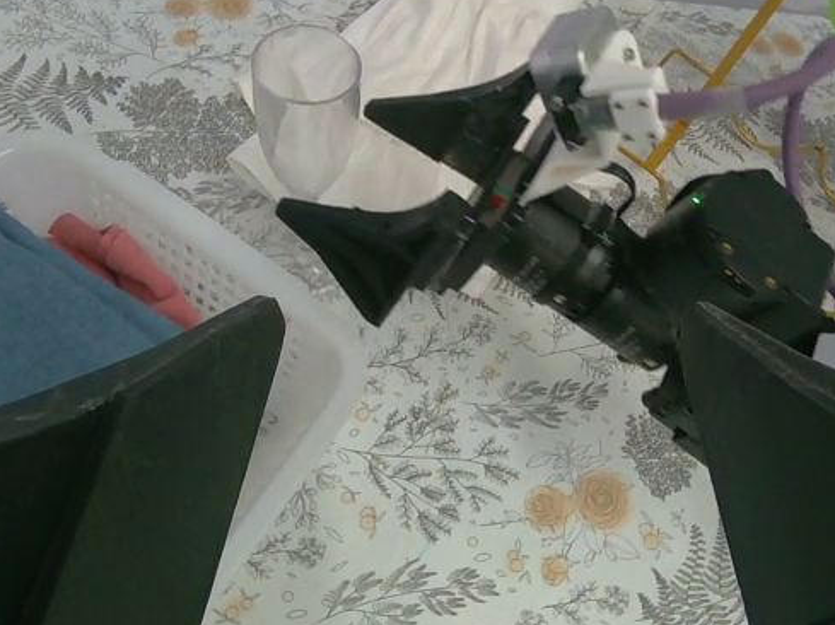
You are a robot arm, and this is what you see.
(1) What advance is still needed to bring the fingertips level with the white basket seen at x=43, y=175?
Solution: 19.7 cm.
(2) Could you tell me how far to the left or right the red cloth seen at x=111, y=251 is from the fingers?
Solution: Left: 21.9 cm.
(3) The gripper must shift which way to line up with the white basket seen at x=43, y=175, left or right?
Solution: Left.
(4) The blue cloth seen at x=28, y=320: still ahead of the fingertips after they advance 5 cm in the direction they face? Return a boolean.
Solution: True
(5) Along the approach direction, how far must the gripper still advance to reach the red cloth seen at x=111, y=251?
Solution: 15.9 cm.
